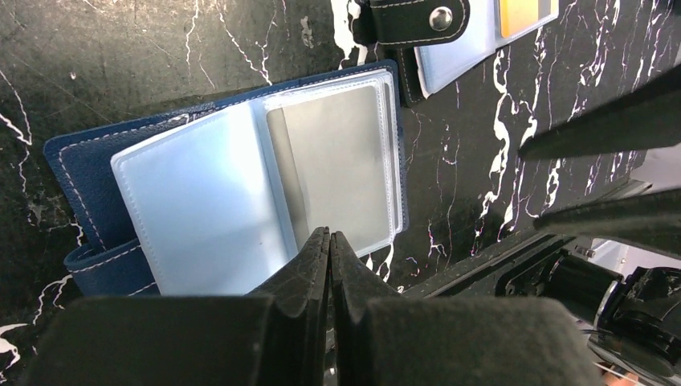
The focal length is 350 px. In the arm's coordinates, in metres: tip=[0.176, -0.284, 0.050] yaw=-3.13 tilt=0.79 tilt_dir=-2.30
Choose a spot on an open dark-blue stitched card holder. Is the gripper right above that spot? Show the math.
Open dark-blue stitched card holder: pixel (81, 153)
Going straight down, the gripper lands at: (303, 221)
Offset right in the image ~ -0.081 m
Offset up in the image ~ 0.041 m
Image right, in the arm's axes = (cos(yaw), sin(yaw)) = (cos(-3.13), sin(-3.13)) = (-1.000, -0.012)
Image up, in the arm's axes = (-sin(yaw), cos(yaw)) = (0.012, -1.000)
Move = offset right * image right + offset up * image up = -0.081 * (-1.000, -0.012) + 0.041 * (0.012, -1.000) = (0.081, -0.040) m
Target = tip + move = (0.176, -0.284) + (0.081, -0.040) = (0.257, -0.324) m
Length of the move = sqrt(0.081**2 + (-0.040)**2) = 0.090 m
Lined up (within 0.02 m)? 0.090 >= 0.02, so no
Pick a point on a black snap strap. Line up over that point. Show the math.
Black snap strap: pixel (419, 22)
Going straight down, the gripper lands at: (303, 221)
Offset right in the image ~ 0.052 m
Offset up in the image ~ 0.088 m
Image right, in the arm's axes = (cos(yaw), sin(yaw)) = (cos(-3.13), sin(-3.13)) = (-1.000, -0.012)
Image up, in the arm's axes = (-sin(yaw), cos(yaw)) = (0.012, -1.000)
Move = offset right * image right + offset up * image up = 0.052 * (-1.000, -0.012) + 0.088 * (0.012, -1.000) = (-0.051, -0.089) m
Target = tip + move = (0.176, -0.284) + (-0.051, -0.089) = (0.125, -0.373) m
Length of the move = sqrt((-0.051)**2 + (-0.089)**2) = 0.103 m
Lined up to begin with (within 0.02 m)? 0.103 >= 0.02, so no
